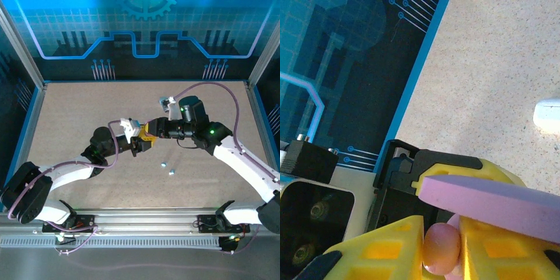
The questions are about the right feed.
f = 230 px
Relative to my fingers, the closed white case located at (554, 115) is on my right.
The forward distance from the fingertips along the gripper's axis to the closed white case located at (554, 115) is 0.242 metres.
